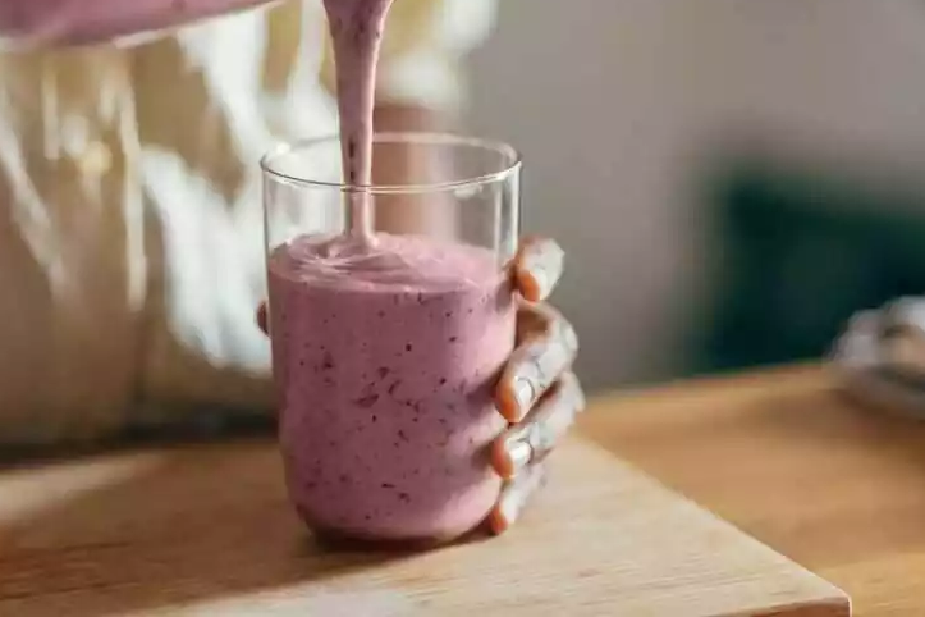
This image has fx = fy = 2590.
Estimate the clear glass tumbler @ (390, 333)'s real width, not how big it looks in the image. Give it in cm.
around 7.4 centimetres
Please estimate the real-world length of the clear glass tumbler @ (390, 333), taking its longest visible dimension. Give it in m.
around 0.124 metres
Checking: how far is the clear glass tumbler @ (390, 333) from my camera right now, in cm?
around 77.1 centimetres
